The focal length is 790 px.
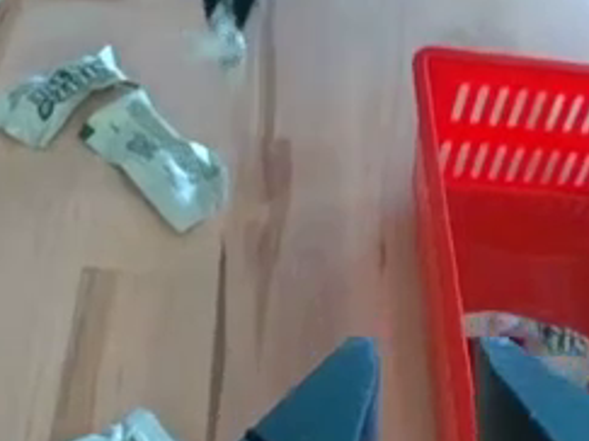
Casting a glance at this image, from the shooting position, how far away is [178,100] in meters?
0.31

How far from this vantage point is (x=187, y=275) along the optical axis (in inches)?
10.37

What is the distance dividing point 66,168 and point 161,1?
96 millimetres

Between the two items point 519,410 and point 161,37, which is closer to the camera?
point 519,410

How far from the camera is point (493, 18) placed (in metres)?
0.36

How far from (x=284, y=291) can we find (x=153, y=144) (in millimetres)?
72

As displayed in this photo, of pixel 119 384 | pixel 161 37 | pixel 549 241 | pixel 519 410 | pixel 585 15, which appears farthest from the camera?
pixel 585 15

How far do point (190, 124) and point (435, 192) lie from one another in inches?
4.43

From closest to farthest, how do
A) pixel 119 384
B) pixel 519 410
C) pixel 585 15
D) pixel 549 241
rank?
pixel 519 410 → pixel 119 384 → pixel 549 241 → pixel 585 15

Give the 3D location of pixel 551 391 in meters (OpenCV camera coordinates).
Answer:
(0.029, 0.019, 0.086)

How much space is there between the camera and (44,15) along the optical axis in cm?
32.7

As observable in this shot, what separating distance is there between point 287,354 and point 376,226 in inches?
2.42

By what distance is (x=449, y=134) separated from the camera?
0.28 m

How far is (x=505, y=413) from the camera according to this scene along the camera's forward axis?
0.299ft

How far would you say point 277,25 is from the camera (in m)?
0.34

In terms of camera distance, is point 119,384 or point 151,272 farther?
point 151,272

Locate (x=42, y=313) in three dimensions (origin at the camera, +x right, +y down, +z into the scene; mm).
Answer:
(-76, 29, 250)

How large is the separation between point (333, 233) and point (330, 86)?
0.240 feet

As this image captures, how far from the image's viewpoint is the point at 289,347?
0.25m

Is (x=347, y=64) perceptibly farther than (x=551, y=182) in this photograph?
Yes

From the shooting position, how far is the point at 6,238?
0.26 metres

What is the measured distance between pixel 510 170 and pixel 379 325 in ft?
0.27

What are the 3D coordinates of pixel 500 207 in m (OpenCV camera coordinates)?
(0.078, -0.005, 0.293)
